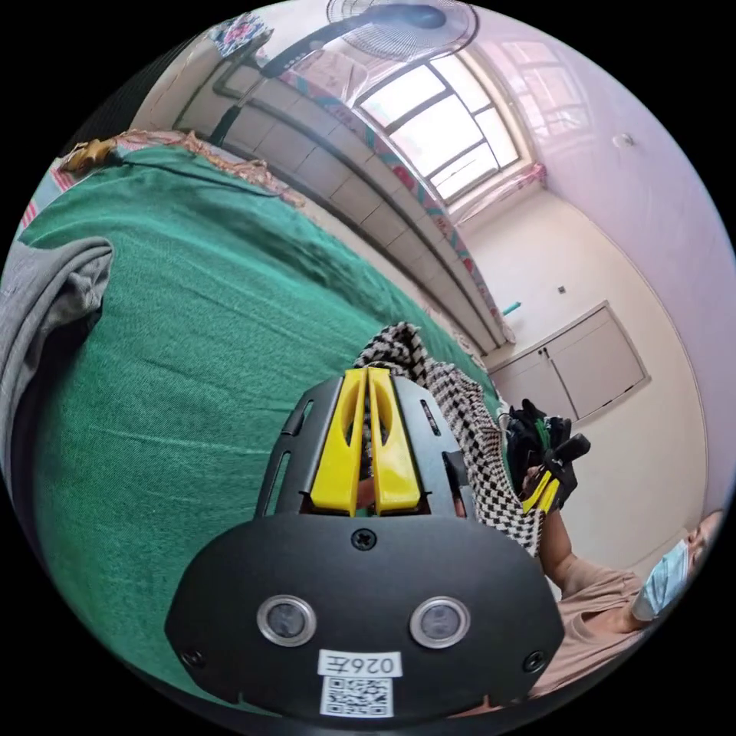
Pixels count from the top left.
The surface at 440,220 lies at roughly 124cm from the camera.
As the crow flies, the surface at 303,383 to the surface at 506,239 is 457cm.
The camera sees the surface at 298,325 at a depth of 31cm.
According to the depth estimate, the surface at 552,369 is 240cm from the camera.
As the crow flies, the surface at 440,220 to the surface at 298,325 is 149cm.
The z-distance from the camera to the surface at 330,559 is 4cm.
